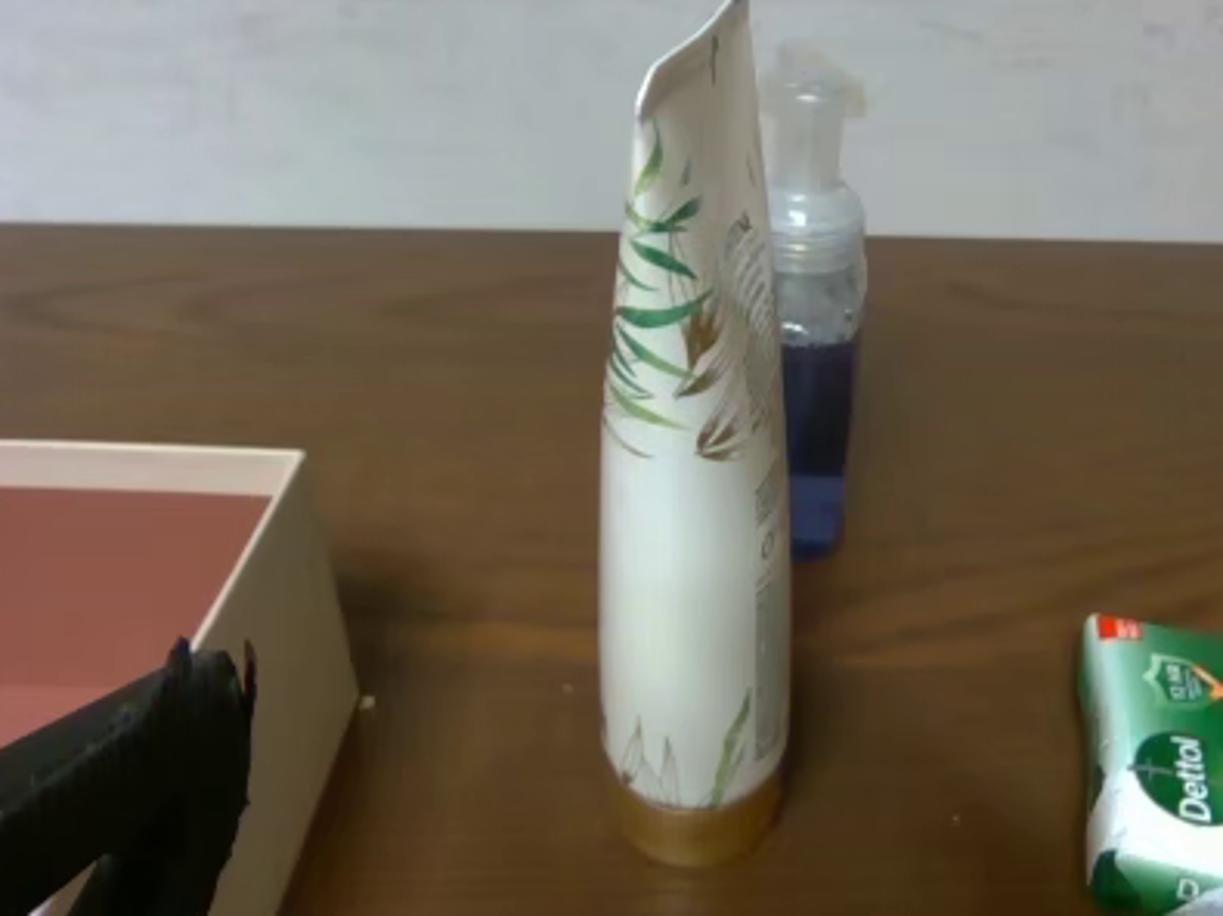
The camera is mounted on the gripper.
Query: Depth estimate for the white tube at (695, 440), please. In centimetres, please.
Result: 19.9
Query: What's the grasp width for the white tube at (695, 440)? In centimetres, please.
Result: 3.8
